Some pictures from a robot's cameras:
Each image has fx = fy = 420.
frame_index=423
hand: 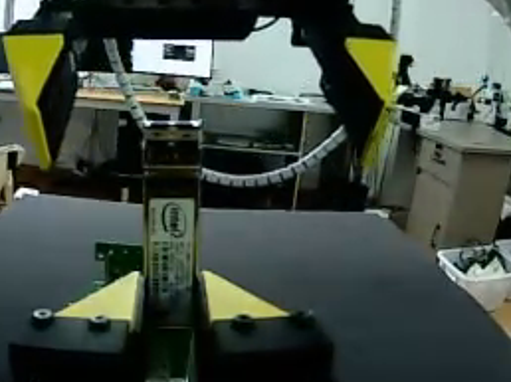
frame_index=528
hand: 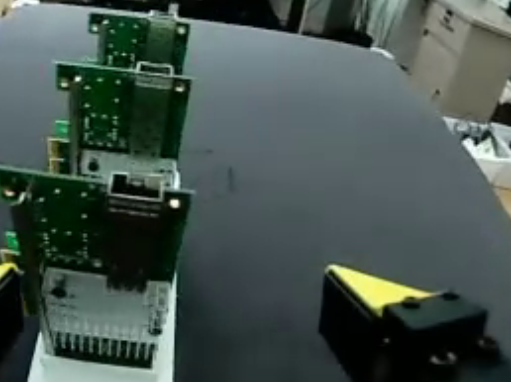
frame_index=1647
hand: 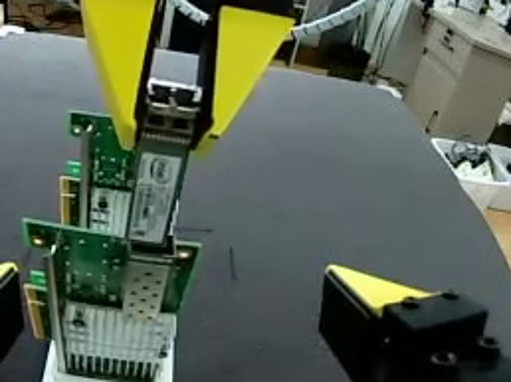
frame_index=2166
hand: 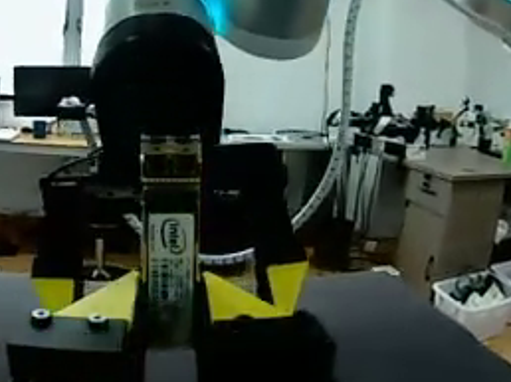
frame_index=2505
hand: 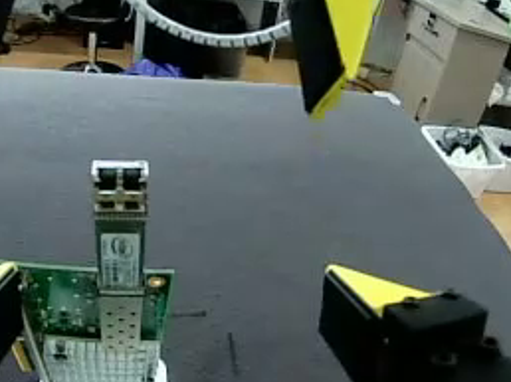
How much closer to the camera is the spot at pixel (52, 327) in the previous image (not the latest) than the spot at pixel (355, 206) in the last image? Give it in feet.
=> 1.2 ft
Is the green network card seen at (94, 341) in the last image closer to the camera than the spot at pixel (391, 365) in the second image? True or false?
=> false
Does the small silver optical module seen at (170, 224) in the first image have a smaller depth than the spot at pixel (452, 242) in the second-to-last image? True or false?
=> true
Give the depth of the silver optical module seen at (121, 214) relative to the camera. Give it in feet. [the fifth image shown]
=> 0.4 ft
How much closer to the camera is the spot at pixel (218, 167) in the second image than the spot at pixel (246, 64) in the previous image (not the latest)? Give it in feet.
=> 8.3 ft
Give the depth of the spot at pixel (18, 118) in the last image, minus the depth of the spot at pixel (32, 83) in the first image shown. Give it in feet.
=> 1.0 ft
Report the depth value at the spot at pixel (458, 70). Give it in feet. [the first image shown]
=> 9.8 ft
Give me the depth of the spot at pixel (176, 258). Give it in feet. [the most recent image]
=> 1.1 ft
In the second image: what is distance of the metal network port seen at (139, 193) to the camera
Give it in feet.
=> 0.4 ft
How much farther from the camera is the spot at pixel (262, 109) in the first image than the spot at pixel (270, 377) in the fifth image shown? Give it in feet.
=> 8.8 ft
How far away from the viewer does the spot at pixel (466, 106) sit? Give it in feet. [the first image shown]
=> 9.1 ft
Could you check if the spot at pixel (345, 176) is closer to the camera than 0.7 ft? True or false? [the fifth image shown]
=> false
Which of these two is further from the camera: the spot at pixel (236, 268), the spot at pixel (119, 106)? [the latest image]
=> the spot at pixel (119, 106)
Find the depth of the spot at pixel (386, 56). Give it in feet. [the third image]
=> 7.8 ft
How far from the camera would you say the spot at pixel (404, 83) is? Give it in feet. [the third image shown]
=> 7.5 ft
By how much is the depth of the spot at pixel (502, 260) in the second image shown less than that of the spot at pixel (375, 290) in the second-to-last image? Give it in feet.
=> 0.9 ft
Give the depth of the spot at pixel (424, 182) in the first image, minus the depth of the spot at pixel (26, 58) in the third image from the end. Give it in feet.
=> 5.2 ft
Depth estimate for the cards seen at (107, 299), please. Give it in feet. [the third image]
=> 0.5 ft
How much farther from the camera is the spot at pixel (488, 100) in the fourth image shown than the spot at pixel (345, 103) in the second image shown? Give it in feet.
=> 7.3 ft
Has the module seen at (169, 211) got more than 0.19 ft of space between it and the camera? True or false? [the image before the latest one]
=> true
